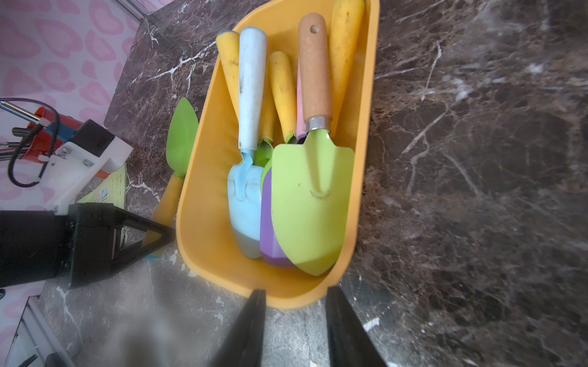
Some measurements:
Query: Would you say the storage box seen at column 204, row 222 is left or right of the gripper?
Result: Left
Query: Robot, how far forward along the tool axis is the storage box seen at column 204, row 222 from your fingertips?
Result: ~106 mm
